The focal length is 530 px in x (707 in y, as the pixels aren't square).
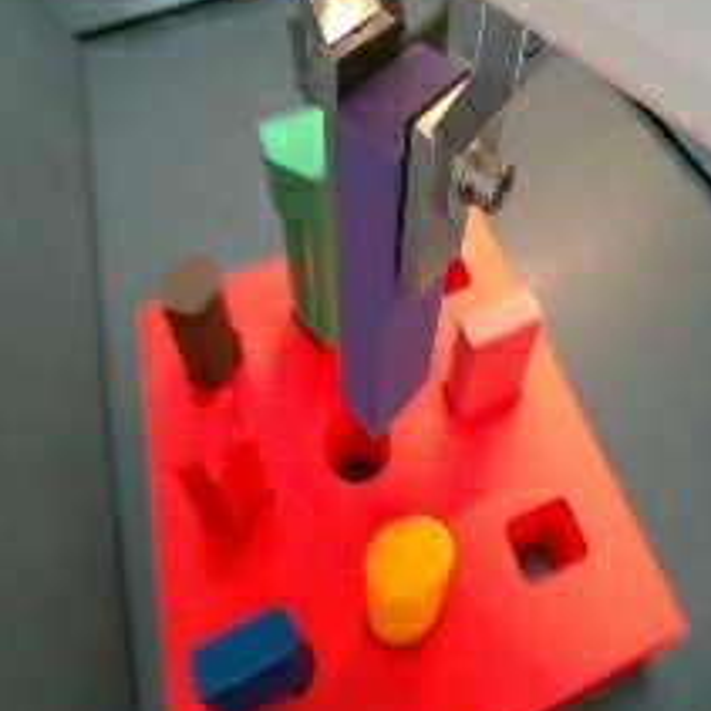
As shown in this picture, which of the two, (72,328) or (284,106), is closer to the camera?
(72,328)

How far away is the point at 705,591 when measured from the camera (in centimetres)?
29.7

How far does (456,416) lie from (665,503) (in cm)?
14.3

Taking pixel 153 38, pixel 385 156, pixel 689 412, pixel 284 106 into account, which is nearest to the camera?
pixel 385 156

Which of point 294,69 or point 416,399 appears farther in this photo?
point 294,69

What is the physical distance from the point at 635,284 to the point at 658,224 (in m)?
0.060

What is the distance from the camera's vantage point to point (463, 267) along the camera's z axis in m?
0.343

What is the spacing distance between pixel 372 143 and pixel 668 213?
0.400 metres

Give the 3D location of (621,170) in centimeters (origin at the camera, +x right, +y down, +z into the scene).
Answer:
(23.2, -12.1, 45.1)

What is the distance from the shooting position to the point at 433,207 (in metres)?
0.119

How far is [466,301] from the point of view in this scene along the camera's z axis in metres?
0.327

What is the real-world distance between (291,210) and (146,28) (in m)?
0.434

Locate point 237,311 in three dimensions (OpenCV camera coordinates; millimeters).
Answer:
(-73, -21, 327)

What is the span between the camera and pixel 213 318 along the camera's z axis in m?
0.274

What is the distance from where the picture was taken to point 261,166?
46.2cm

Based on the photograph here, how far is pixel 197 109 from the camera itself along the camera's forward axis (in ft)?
1.643

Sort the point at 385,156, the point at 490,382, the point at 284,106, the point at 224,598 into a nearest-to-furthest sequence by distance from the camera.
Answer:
the point at 385,156, the point at 224,598, the point at 490,382, the point at 284,106

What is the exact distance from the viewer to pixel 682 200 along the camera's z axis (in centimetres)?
43.4

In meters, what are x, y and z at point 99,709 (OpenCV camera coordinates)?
(-0.125, 0.130, 0.261)

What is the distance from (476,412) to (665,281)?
0.209 m

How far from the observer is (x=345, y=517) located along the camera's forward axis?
0.882 ft

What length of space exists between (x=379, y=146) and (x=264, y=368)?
0.201 meters

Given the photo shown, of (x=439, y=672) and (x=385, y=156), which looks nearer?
(x=385, y=156)
